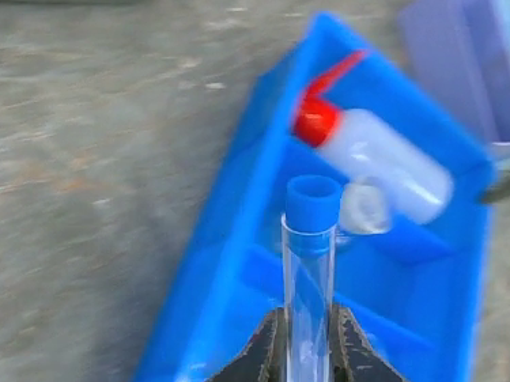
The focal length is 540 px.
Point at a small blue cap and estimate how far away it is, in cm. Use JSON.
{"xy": [312, 195], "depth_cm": 12.0}
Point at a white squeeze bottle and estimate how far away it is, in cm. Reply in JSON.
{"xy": [359, 144], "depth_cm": 39.8}
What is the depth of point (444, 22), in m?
0.497
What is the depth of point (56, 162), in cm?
31.9
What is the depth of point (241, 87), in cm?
41.1
